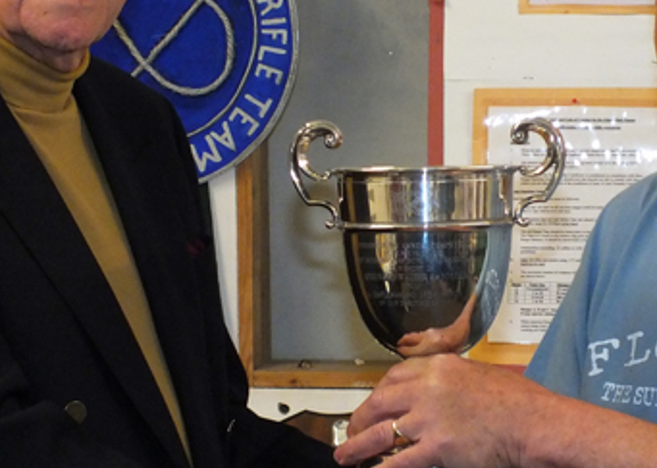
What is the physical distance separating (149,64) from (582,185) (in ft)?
2.98

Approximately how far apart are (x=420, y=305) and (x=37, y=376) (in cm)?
46

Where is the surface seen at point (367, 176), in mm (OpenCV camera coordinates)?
(47, -70, 1649)

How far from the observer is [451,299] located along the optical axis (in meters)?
1.65

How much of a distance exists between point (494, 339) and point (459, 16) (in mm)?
651

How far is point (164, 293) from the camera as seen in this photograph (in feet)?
5.87

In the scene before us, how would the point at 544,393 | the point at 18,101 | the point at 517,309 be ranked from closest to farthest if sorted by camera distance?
the point at 544,393
the point at 18,101
the point at 517,309

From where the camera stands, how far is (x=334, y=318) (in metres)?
2.91

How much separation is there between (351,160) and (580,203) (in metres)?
0.50

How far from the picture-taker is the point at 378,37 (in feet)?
9.38

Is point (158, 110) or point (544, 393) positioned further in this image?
point (158, 110)

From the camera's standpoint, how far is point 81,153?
185cm

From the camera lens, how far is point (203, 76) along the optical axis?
276 cm

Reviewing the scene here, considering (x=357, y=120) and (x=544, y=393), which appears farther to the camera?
(x=357, y=120)

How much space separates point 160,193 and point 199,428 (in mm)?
355

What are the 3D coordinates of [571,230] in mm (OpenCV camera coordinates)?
(487, -8, 2707)

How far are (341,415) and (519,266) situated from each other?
1.52 feet

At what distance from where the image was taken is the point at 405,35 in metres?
2.85

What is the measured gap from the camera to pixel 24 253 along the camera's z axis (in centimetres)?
160

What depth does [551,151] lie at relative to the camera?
1685 mm

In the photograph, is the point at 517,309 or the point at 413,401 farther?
the point at 517,309

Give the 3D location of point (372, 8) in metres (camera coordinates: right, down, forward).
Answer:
(0.09, -0.47, 2.85)

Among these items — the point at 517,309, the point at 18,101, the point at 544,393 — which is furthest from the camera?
the point at 517,309
